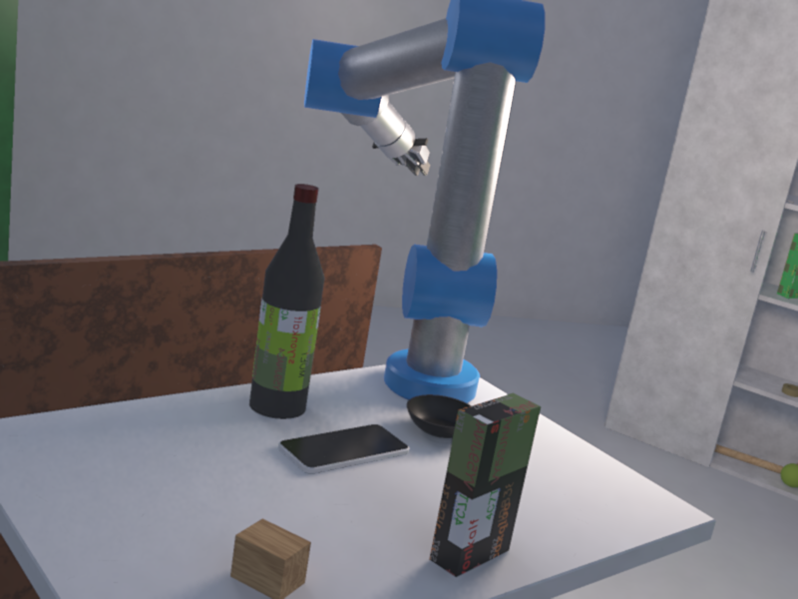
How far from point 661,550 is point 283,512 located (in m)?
0.446

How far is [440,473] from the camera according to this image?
1219 millimetres

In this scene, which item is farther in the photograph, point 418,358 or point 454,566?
point 418,358

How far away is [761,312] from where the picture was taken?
3047 millimetres

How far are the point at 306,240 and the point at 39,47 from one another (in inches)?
100.83

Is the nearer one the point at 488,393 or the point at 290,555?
the point at 290,555

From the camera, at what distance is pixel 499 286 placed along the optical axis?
4.063 m

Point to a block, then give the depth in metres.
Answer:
[270,559], 0.921 metres

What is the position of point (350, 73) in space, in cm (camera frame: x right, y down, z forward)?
(-7.3, -33.9, 149.1)

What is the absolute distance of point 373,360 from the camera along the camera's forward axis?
3.419m

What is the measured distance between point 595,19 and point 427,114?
731mm

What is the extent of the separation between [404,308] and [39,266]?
509 mm

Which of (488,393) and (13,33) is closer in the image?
(488,393)

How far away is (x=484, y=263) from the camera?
4.561 feet

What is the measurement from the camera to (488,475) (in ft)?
3.248

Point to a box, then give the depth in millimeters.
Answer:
(484, 482), 989 millimeters

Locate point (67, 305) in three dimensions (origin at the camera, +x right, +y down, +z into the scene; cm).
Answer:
(-47.1, 0.9, 141.0)

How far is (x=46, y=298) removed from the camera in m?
1.387

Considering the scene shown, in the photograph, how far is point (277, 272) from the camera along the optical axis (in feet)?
4.062
